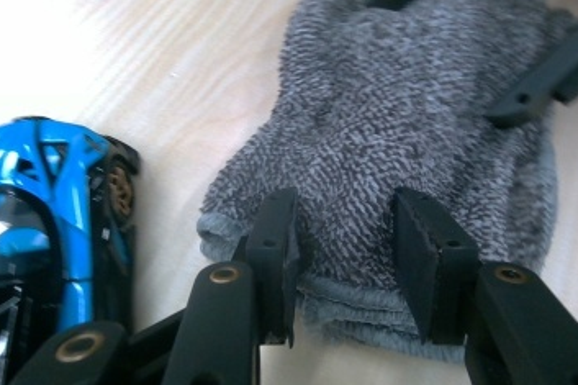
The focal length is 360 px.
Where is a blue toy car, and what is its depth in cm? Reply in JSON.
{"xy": [38, 202], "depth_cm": 10.7}
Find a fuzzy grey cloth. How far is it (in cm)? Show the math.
Position in the image: (406, 122)
Endpoints: (259, 130), (555, 193)
Apparent span = √((555 − 259)² + (193 − 130)²) = 303 px
Actual span ≈ 9.2 cm
Depth = focal length × actual span ÷ apparent span = 360 × 9.2 ÷ 303 = 10.9 cm
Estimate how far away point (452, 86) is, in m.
0.115
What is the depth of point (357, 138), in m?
0.103
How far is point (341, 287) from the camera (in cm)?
9.0
